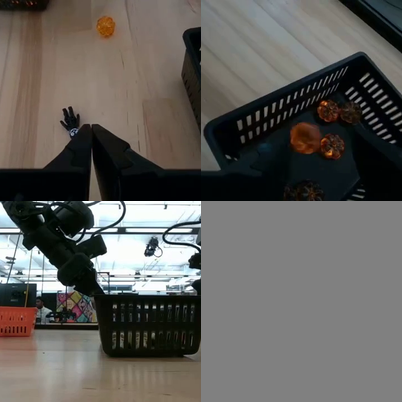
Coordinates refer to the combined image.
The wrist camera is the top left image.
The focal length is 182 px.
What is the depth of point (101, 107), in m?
0.189
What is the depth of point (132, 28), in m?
0.224
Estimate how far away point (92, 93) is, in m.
0.197
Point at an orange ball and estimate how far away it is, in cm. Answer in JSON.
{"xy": [105, 26], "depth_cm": 21.8}
